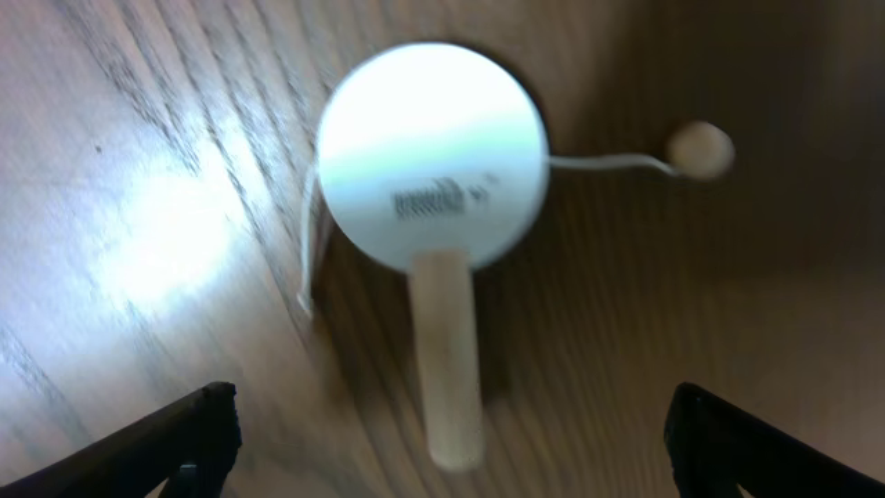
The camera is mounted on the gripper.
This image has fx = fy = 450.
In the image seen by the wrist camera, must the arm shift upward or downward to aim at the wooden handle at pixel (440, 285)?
Up
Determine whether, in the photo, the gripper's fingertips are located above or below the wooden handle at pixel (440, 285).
Below
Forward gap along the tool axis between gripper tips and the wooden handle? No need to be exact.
2cm
